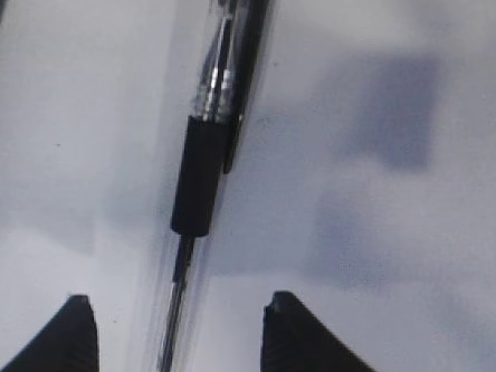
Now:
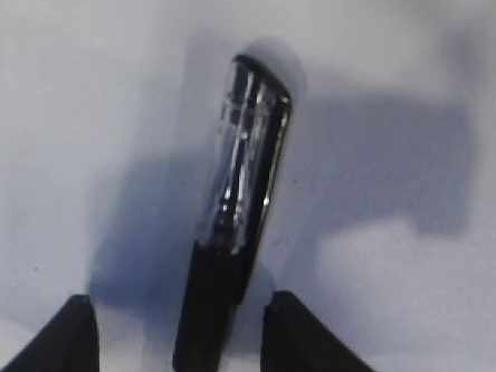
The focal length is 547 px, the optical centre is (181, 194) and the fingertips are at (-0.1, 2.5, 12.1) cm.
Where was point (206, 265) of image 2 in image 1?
[198, 134]
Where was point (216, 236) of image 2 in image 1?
[206, 107]
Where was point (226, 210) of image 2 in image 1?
[215, 83]
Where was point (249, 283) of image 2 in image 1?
[236, 155]
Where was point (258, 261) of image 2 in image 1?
[245, 139]
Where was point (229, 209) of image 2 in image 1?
[217, 82]
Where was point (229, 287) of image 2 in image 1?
[219, 153]
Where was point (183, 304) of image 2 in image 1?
[179, 172]
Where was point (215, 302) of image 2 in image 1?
[205, 166]
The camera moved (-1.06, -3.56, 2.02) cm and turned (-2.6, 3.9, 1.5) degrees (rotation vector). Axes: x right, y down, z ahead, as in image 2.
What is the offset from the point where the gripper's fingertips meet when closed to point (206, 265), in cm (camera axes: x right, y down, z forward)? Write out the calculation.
Match in image 1: (198, 134)
Lens distortion: small
With the camera's turn undone = (198, 134) rotated by (2.6, -3.9, -1.5) degrees = (159, 109)
Disparity in y = 109 - 265 = -156 px
Pixels from centre = 109 - 194 = -85 px
Depth = (focal length · move down - pixels from centre · move ahead) / disparity = (547 · (-3.56) - (-85) · 2.02) / (-156) = (-1947.32 - (-171.7)) / (-156) = -1775.62 / (-156) = 11.4 cm
Right of the camera = (x - centre x) · depth / focal length = (206 - 181) · 11.4 / 547 = 0.5 cm
Down from the camera = (y - centre y) · depth / focal length = (265 - 194) · 11.4 / 547 = 1.5 cm
From the fingertips = (right, down, depth) - fingertips = (0.5, 1.5, 11.4) - (-0.1, 2.5, 12.1) = (0.6, -1.0, -0.7) cm
Between the fingers? maybe
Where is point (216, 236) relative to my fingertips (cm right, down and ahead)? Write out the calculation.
Match in image 1: (206, 107)
Lens distortion: small
With the camera's turn undone = (206, 107) rotated by (2.6, -3.9, -1.5) degrees = (166, 81)
Disparity in y = 81 - 236 = -155 px
Pixels from centre = 81 - 194 = -113 px
Depth = (focal length · move down - pixels from centre · move ahead) / disparity = (547 · (-3.56) - (-113) · 2.02) / (-155) = (-1947.32 - (-228.26)) / (-155) = -1719.06 / (-155) = 11.1 cm
Right of the camera = (x - centre x) · depth / focal length = (216 - 181) · 11.1 / 547 = 0.7 cm
Down from the camera = (y - centre y) · depth / focal length = (236 - 194) · 11.1 / 547 = 0.9 cm
From the fingertips = (right, down, depth) - fingertips = (0.7, 0.9, 11.1) - (-0.1, 2.5, 12.1) = (0.8, -1.6, -1.0) cm
Between the fingers? no
